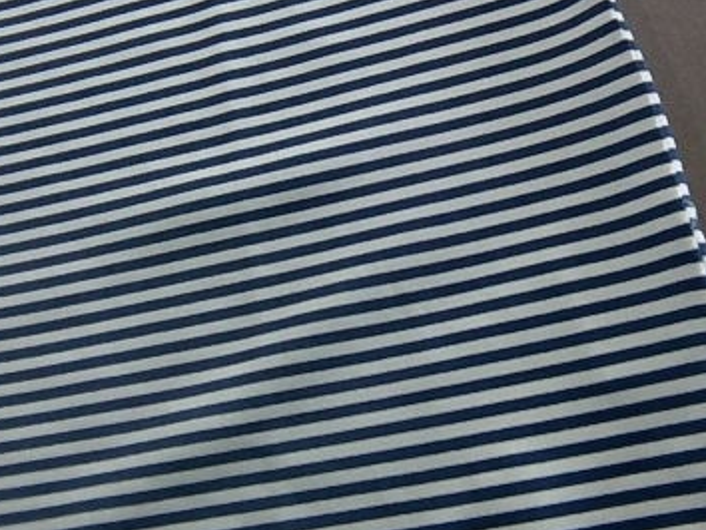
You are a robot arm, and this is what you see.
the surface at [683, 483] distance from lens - 20.9 centimeters
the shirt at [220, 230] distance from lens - 25.8 centimeters
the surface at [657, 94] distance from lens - 23.0 centimeters
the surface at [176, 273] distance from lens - 25.9 centimeters
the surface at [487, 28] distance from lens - 25.0 centimeters
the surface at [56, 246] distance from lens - 27.0 centimeters
